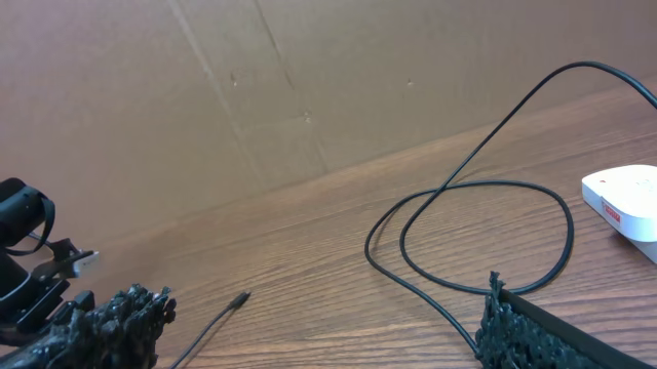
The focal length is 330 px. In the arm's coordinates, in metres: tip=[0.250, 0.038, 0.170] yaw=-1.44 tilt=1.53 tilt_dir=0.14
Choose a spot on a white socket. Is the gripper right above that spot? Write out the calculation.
White socket: pixel (626, 200)
Where the gripper would land: below the image
Offset right in the image ≈ 0.197 m
Offset up in the image ≈ 0.157 m
Image right, in the arm's axes = (cos(yaw), sin(yaw)) = (cos(-1.44), sin(-1.44)) = (0.130, -0.991)
Image up, in the arm's axes = (-sin(yaw), cos(yaw)) = (0.991, 0.130)
Move = offset right × image right + offset up × image up = 0.197 × (0.130, -0.991) + 0.157 × (0.991, 0.130) = (0.181, -0.175) m
New position = tip + move = (0.250, 0.038) + (0.181, -0.175) = (0.431, -0.137) m
Distance to move = √(0.181² + (-0.175)²) = 0.252 m
Lined up (within 0.02 m)? 0.252 ≥ 0.02, so no
